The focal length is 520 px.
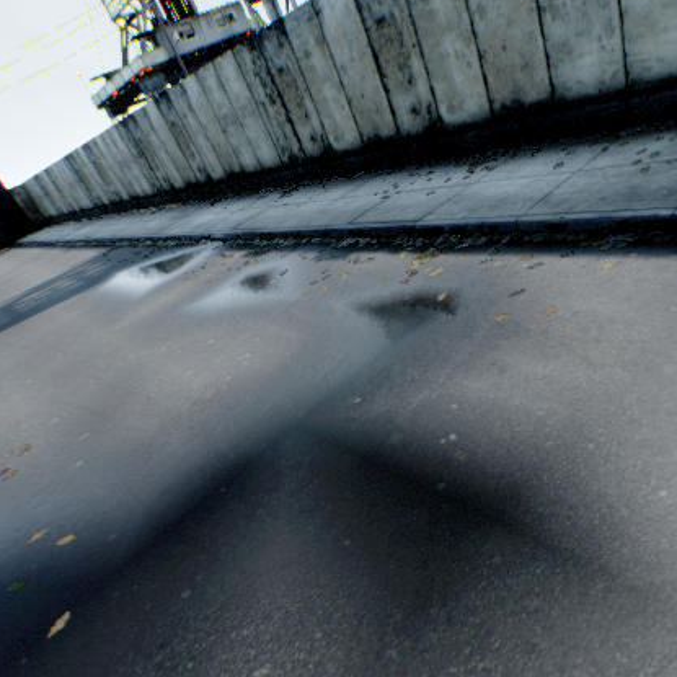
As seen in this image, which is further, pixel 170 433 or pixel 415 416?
pixel 170 433

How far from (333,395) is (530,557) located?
2.66 meters

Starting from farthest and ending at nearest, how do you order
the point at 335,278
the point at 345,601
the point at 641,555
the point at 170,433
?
the point at 335,278 → the point at 170,433 → the point at 345,601 → the point at 641,555

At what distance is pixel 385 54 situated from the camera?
10526 millimetres

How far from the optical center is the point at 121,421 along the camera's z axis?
21.4 feet

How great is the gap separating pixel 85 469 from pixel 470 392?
424cm

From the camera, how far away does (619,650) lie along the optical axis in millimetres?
2074

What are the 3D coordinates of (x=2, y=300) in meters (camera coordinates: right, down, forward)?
(-11.74, -1.18, 20.00)

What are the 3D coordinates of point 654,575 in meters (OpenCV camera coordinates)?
(1.53, 1.14, 2.28)

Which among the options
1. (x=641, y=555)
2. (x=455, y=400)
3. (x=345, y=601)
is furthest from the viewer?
(x=455, y=400)

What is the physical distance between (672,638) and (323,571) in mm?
1937

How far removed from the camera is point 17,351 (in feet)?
39.6

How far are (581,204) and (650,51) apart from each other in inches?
111

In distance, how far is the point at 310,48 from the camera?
472 inches

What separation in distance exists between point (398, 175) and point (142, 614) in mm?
9683

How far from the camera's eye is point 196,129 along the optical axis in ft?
59.3

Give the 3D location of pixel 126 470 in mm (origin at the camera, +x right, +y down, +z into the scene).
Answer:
(-2111, 1357, 5392)

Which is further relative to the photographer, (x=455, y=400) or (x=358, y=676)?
(x=455, y=400)

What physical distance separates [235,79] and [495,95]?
8165 millimetres

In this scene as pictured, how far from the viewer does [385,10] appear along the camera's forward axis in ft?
32.8

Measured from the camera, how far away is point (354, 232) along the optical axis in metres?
9.16

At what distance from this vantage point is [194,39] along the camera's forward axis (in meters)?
39.3

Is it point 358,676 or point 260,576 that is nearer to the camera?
point 358,676
